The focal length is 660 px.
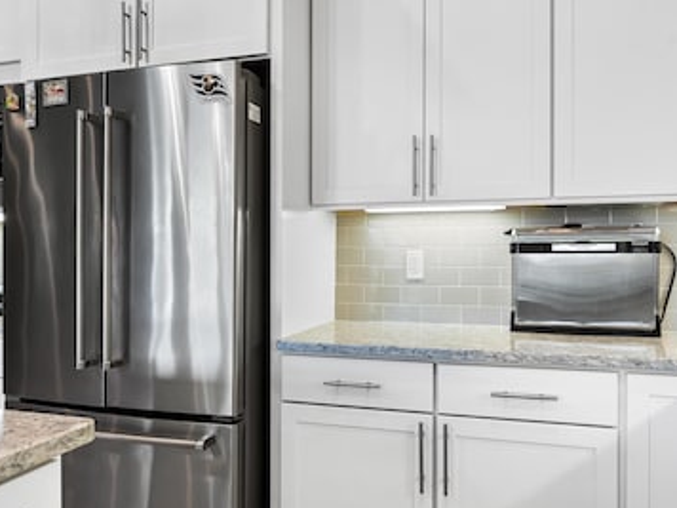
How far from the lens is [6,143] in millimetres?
2213

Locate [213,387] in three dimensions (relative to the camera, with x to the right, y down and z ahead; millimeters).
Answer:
(-374, 401, 1965)

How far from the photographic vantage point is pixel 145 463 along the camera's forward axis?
2.01 m

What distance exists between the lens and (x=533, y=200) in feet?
7.06

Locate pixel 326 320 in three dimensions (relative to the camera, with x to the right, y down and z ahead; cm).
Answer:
(-5, 26, 251)

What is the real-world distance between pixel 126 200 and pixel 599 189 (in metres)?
1.49

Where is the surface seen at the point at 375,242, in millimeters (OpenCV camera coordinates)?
(147, -44, 2589)

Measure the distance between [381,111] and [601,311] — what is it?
1.01 meters

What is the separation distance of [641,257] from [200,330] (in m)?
1.44

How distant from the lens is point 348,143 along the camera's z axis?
2.31m

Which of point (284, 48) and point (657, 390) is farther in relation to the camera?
point (284, 48)

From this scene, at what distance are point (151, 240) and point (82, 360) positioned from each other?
1.41 ft

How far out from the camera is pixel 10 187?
7.18 feet

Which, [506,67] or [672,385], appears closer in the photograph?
[672,385]

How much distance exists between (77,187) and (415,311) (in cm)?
129

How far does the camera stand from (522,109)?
2.15 m

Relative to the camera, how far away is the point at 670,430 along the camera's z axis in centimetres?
170

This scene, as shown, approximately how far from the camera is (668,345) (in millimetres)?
1971

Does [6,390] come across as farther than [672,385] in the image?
Yes

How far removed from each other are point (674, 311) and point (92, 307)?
1952 millimetres

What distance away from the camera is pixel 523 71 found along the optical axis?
84.5 inches
